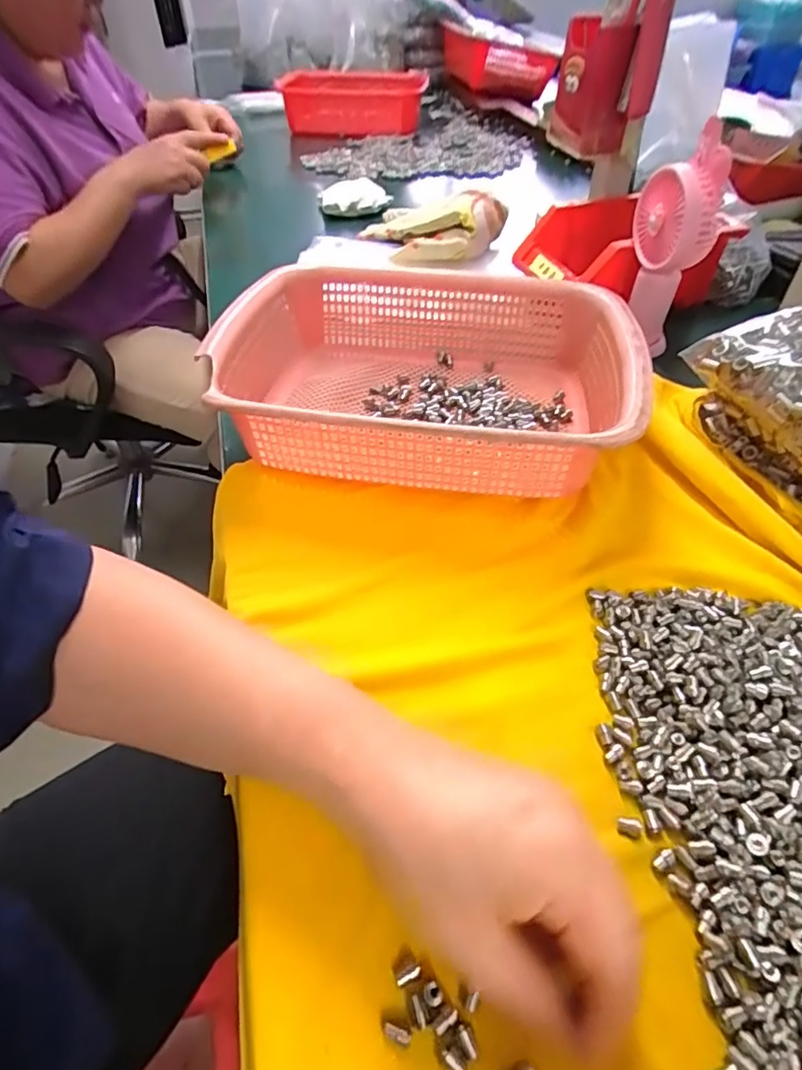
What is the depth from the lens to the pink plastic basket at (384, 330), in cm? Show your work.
Edges: (199, 353), (652, 390)
Physical span parallel to the image plane ≈ 34.2 cm
Apparent span = √((652 - 199)² + (390 - 353)²) = 455 px
Focal length ≈ 570 px
Distance from the camera = focal length × physical span / apparent span = 570 × 34.2 / 455 = 42.8 cm
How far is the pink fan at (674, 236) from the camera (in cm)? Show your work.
Edges: (716, 117), (653, 356)
Physical span parallel to the image plane ≈ 20.8 cm
Apparent span = √((716 - 653)² + (356 - 117)²) = 247 px
Distance from the camera = focal length × physical span / apparent span = 570 × 20.8 / 247 = 48.0 cm
